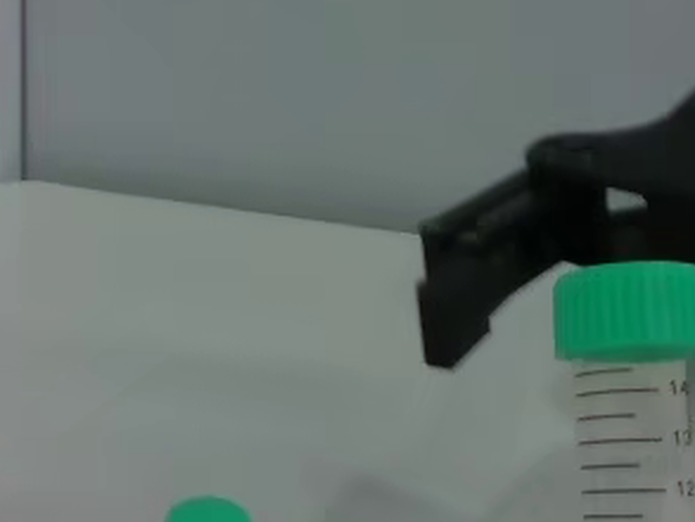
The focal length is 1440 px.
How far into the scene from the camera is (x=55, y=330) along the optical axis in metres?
0.664

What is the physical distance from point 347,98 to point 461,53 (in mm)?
68

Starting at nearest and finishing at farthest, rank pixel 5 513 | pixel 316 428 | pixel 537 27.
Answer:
pixel 5 513 → pixel 316 428 → pixel 537 27

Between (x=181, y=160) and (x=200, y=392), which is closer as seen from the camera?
(x=200, y=392)

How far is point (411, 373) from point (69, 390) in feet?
0.513

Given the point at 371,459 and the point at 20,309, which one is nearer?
the point at 371,459

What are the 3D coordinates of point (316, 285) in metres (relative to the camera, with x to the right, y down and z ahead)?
(-0.016, 0.013, 0.741)

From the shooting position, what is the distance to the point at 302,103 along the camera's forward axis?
80.7 centimetres

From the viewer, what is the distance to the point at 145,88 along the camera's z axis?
2.680 feet

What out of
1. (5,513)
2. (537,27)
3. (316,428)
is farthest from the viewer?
(537,27)

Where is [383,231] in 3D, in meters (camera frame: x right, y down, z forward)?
(0.020, -0.017, 0.827)

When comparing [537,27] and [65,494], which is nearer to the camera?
[65,494]

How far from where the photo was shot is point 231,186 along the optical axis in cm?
83.2

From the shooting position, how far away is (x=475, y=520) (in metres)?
0.560

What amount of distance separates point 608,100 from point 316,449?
29.2 cm

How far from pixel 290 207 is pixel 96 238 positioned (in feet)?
0.401

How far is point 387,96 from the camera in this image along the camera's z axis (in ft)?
2.619

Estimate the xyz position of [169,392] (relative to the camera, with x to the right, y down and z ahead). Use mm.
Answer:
(-77, 57, 623)

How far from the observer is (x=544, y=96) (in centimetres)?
78.5

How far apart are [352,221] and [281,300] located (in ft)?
0.404

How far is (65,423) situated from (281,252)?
0.706ft

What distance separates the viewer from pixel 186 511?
341 mm

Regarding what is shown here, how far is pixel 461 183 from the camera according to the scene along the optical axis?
31.95 inches
